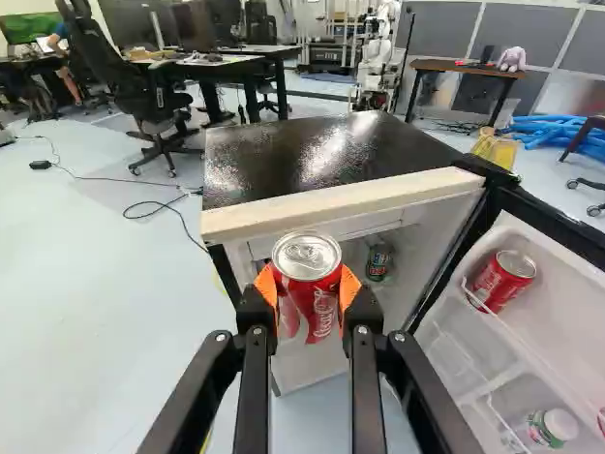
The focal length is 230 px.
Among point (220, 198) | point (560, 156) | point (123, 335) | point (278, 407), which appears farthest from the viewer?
point (560, 156)

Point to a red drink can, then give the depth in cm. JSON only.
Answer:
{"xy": [310, 278], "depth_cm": 16.5}

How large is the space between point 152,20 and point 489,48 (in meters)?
3.343

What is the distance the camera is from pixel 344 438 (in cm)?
70.4

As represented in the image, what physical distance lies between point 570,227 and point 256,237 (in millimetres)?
408

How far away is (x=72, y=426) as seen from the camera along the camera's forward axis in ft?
2.371

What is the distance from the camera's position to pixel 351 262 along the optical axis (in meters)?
0.736

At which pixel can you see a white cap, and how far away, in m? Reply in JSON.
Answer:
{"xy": [553, 428], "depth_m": 0.298}

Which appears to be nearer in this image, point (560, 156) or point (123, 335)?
point (123, 335)

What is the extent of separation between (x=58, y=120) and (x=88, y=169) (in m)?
2.309

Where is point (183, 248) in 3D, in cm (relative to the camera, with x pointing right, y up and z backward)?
(-69.2, -12.6, -135.8)

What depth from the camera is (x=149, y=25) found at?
2.122 meters

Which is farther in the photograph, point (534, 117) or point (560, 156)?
point (534, 117)

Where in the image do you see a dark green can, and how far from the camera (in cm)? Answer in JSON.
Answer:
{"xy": [378, 259], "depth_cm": 62.2}

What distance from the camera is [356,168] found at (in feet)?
1.305

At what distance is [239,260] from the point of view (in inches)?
13.31

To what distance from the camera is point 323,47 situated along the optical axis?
5036 mm

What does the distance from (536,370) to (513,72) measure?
9.864 feet

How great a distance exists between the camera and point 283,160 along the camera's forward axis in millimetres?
428

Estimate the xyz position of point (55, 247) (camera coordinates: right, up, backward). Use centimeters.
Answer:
(-149.9, -12.4, -140.5)
